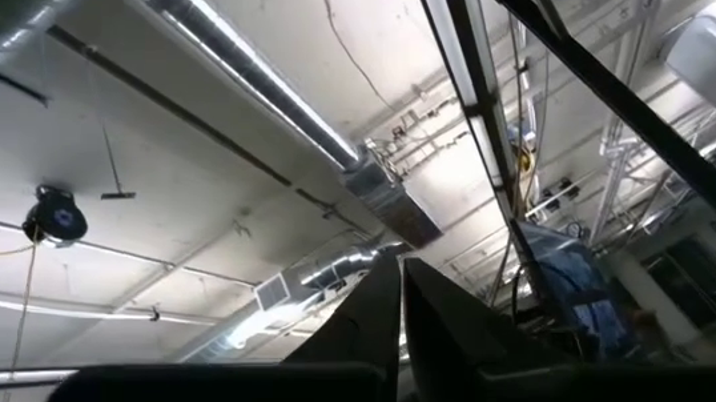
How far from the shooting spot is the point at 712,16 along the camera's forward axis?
2.961 metres

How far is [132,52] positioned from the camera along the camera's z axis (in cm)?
175.6

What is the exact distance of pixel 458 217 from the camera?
12.970 ft

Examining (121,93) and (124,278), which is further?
(124,278)

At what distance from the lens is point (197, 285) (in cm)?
314.3

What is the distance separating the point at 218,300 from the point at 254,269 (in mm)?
398

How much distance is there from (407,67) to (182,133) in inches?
49.61

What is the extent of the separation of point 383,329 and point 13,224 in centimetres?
265.3

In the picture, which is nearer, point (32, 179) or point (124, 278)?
point (32, 179)

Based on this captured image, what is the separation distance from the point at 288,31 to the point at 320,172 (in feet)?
3.404

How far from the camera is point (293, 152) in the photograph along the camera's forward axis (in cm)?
258.0

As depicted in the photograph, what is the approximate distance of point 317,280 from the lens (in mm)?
3340

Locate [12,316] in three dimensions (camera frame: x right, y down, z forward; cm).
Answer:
(-203.9, 68.0, 253.6)

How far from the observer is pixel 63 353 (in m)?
3.030

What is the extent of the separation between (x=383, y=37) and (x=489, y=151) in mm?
904

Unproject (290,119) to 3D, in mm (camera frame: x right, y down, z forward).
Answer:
(-333, -405, 2139)

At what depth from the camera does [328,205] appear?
3113mm

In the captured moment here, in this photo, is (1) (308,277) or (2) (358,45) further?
(1) (308,277)

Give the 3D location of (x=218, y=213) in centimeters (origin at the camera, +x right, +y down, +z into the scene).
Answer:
(-86.6, 7.9, 269.1)

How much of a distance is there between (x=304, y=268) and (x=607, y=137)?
3014 mm

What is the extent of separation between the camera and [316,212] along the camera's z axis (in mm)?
3120
